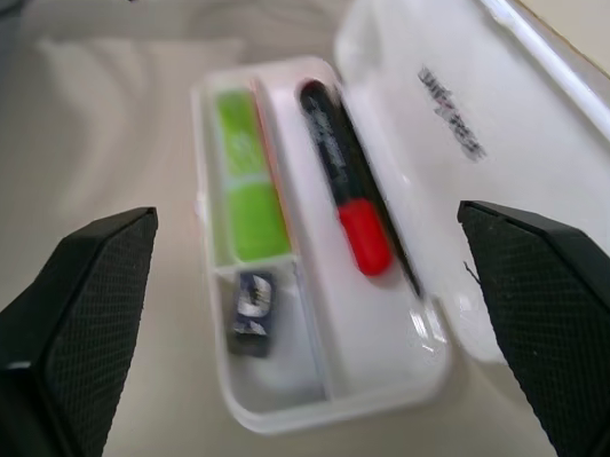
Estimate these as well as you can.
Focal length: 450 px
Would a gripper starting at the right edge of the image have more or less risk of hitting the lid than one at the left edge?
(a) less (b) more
b
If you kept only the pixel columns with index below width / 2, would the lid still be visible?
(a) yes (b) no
b
